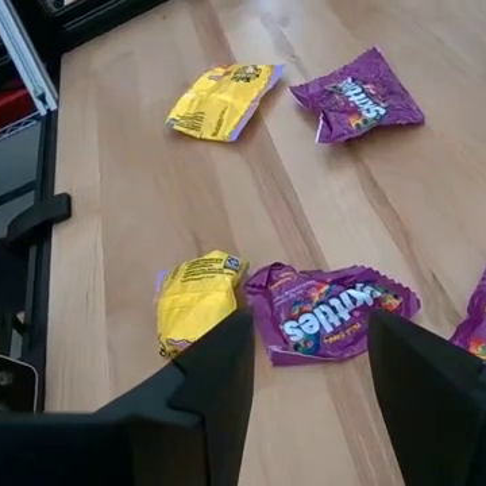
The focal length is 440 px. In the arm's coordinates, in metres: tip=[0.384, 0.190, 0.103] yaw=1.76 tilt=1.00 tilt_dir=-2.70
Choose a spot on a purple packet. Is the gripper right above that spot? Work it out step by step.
Purple packet: pixel (359, 99)
Spot straight below the gripper: (387, 416)
Gap right in the picture ≈ 0.012 m (measured parallel to the ground, though from here the point appears left of the landing spot)
Gap up in the picture ≈ 0.203 m
Picture right, in the arm's axes = (cos(yaw), sin(yaw)) = (cos(1.76), sin(1.76)) = (-0.188, 0.982)
Picture up, in the arm's axes = (-sin(yaw), cos(yaw)) = (-0.982, -0.188)
Move = gap right × picture right + gap up × picture up = 0.012 × (-0.188, 0.982) + 0.203 × (-0.982, -0.188) = (-0.202, -0.026) m
New position = tip + move = (0.384, 0.190) + (-0.202, -0.026) = (0.182, 0.164) m
Length of the move = √((-0.202)² + (-0.026)²) = 0.204 m
Lined up (within 0.02 m)? 0.204 ≥ 0.02, so no
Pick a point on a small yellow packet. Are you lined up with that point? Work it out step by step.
Small yellow packet: pixel (212, 112)
Spot straight below the gripper: (387, 416)
Gap right in the picture ≈ -0.097 m
Gap up in the picture ≈ 0.226 m
Picture right, in the arm's axes = (cos(yaw), sin(yaw)) = (cos(1.76), sin(1.76)) = (-0.188, 0.982)
Picture up, in the arm's axes = (-sin(yaw), cos(yaw)) = (-0.982, -0.188)
Move = gap right × picture right + gap up × picture up = -0.097 × (-0.188, 0.982) + 0.226 × (-0.982, -0.188) = (-0.204, -0.138) m
New position = tip + move = (0.384, 0.190) + (-0.204, -0.138) = (0.180, 0.052) m
Length of the move = √((-0.204)² + (-0.138)²) = 0.246 m
Lined up (within 0.02 m)? 0.246 ≥ 0.02, so no
